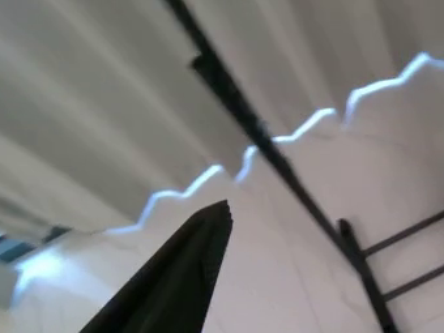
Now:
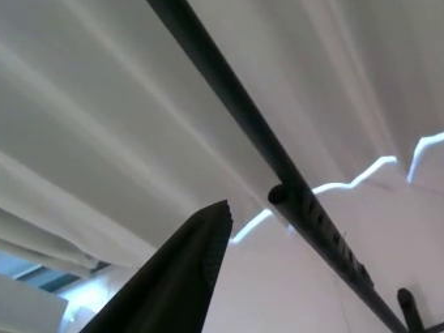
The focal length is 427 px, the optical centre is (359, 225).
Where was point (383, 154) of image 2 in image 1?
[320, 107]
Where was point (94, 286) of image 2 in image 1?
[49, 255]
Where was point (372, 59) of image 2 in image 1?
[299, 10]
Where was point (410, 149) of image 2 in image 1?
[344, 100]
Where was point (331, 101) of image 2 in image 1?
[265, 53]
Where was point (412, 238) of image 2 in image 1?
[349, 177]
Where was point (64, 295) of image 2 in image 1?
[20, 266]
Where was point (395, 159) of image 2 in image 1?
[332, 111]
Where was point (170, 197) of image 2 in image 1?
[119, 154]
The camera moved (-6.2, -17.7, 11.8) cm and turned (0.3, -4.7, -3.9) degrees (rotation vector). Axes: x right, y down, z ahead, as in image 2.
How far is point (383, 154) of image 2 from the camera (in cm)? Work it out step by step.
Match in image 1: (320, 107)
Lens distortion: small
Without the rotation = (320, 107) rotated by (-0.3, 4.7, 3.9) degrees = (363, 109)
Shift in y = 109 − 154 = -45 px
Pixels from centre = 109 − 225 = -116 px
Depth = (focal length × move down − pixels from centre × move ahead) ÷ shift = (427 × (-17.7) − (-116) × 11.8) ÷ (-45) = (-7557.9 − (-1368.8)) ÷ (-45) = -6189.1 ÷ (-45) = 137.5 cm
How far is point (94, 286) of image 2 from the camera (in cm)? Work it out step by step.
Match in image 1: (49, 255)
Lens distortion: too large to triangulate
Estimated depth ≈ 150.6 cm
